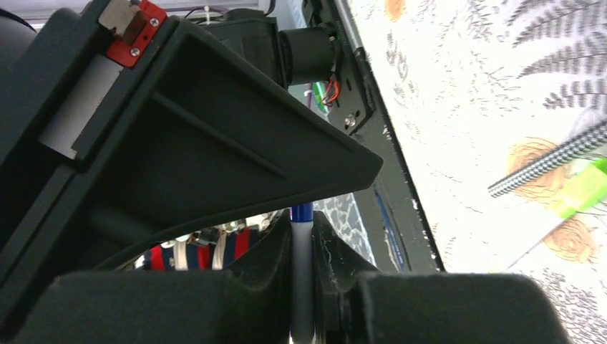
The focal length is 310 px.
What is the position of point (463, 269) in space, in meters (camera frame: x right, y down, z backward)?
(0.130, 0.077, -0.254)

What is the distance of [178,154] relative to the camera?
0.098 metres

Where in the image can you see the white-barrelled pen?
(301, 279)

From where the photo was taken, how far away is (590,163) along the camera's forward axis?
153 millimetres

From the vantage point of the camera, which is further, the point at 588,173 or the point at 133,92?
the point at 588,173

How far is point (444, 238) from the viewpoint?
268mm

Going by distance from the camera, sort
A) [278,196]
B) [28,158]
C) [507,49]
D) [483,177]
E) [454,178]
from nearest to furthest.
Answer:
[28,158] → [278,196] → [507,49] → [483,177] → [454,178]

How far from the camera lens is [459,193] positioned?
0.787ft

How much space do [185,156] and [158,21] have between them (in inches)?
1.56

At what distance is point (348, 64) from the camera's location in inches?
13.30

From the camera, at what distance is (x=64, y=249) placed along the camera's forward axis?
8.2 centimetres

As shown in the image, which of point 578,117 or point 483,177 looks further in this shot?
point 483,177

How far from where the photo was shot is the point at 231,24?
302 millimetres

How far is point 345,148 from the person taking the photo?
0.113 metres

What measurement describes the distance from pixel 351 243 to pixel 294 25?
0.342 meters

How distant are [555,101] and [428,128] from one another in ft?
0.327

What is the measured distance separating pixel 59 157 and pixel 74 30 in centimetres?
3.4

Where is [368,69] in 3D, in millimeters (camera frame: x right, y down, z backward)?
(65, -111, -322)
